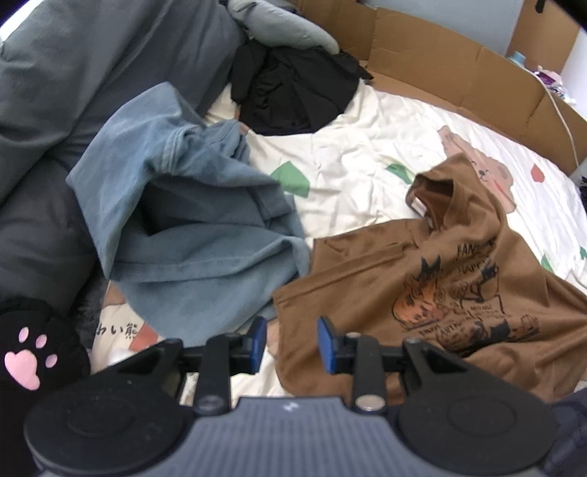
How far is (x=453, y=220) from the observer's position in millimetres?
325

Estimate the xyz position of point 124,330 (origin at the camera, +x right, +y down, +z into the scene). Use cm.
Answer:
(-24.0, 10.3, 31.5)

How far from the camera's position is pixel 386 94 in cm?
54.7

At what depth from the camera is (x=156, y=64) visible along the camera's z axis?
314 mm

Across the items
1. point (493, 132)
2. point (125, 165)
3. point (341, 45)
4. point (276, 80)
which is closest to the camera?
point (125, 165)

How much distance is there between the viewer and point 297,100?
448mm

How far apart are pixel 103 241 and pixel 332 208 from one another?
0.311 m

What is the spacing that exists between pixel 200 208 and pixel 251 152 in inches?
7.61

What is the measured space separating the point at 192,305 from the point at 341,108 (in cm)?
43.8

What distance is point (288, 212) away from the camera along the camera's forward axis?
370 mm

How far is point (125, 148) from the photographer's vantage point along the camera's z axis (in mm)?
206

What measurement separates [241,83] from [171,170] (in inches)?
13.73

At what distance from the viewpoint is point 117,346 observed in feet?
0.985

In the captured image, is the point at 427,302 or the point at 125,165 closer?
the point at 125,165

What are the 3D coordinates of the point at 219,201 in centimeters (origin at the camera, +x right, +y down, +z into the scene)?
(-8.6, -6.3, 29.6)

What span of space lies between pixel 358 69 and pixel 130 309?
62.0 centimetres

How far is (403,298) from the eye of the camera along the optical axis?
0.307m

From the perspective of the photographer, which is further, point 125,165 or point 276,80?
point 276,80

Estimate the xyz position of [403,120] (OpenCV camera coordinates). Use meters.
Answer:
(0.239, -0.301, 0.507)

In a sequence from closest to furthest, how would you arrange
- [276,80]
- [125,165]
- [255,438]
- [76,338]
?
[255,438], [125,165], [76,338], [276,80]

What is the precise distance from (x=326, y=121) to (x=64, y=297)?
1.758 feet

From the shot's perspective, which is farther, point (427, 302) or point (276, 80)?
point (276, 80)

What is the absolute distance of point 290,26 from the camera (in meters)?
0.391
